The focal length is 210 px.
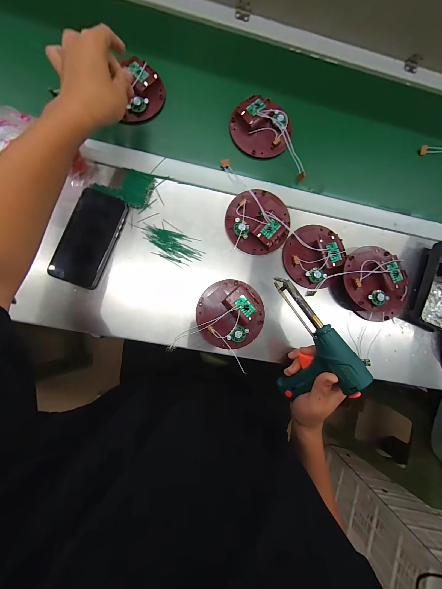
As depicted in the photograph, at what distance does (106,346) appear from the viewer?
0.978 m

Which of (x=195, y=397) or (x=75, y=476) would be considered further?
(x=195, y=397)

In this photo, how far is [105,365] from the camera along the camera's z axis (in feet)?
3.190

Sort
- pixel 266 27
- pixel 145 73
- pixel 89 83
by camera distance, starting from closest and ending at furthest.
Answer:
1. pixel 89 83
2. pixel 145 73
3. pixel 266 27

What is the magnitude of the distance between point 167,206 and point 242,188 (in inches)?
5.83

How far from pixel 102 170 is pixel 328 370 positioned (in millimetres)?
497

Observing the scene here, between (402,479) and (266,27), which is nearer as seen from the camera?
(266,27)

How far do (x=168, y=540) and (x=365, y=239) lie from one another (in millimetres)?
592

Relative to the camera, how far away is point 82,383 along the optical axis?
89.6cm

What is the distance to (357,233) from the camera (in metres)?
0.426

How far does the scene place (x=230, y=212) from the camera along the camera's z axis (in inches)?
15.54

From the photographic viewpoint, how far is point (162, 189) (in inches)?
15.45

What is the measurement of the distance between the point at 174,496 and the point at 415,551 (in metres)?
0.894

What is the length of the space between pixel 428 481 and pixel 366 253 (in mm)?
843

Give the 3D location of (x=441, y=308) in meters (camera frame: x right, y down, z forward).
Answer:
(0.432, 0.026, 0.414)

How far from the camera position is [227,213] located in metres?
0.397

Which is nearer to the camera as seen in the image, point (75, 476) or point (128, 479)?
point (75, 476)

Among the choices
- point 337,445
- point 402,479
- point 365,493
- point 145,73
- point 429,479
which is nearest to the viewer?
point 145,73

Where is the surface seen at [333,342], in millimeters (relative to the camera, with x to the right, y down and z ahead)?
(151, 65, 285)

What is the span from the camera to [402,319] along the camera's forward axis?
1.410 ft

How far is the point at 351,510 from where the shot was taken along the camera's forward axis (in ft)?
2.929

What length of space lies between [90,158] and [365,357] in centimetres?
62.1

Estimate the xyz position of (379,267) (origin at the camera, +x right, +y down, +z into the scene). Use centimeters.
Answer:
(28.5, -4.9, 38.2)
